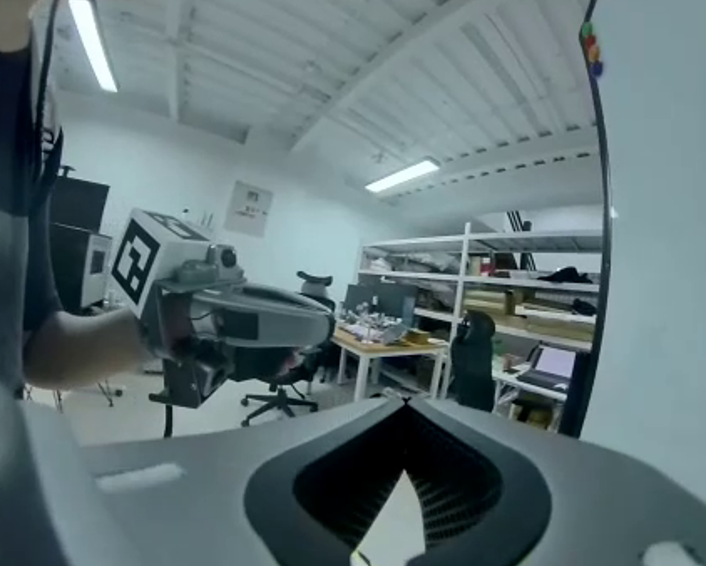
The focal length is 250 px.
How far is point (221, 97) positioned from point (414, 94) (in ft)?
6.539

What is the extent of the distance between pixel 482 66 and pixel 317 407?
2.914 metres

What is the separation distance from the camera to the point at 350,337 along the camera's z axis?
6.730 ft

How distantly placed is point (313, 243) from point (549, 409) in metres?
2.945

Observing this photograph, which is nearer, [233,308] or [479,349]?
[233,308]

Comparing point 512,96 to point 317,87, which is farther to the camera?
point 317,87

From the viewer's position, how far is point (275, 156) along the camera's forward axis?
2882mm

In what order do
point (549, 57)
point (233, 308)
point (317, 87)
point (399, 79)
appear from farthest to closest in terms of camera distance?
point (317, 87) → point (399, 79) → point (549, 57) → point (233, 308)

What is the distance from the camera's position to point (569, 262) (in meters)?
3.163

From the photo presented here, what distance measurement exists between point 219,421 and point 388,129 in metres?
3.000

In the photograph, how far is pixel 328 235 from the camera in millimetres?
3336

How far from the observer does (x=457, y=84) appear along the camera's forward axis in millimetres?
1501

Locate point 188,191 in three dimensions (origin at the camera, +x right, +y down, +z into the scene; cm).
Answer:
(-180.8, -95.1, 251.3)

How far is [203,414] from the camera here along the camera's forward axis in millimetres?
1791

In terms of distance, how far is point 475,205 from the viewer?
109.69 inches

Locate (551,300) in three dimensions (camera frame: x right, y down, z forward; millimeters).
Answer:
(1616, 158, 1681)

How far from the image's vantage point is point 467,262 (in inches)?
87.38

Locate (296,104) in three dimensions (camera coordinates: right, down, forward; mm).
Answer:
(-622, -1752, 2240)

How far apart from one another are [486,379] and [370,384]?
176.5 cm

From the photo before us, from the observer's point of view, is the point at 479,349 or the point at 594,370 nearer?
the point at 594,370

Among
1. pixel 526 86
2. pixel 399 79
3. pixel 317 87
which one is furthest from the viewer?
pixel 317 87

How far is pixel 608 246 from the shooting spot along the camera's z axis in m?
0.216

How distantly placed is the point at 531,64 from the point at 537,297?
75.89 inches
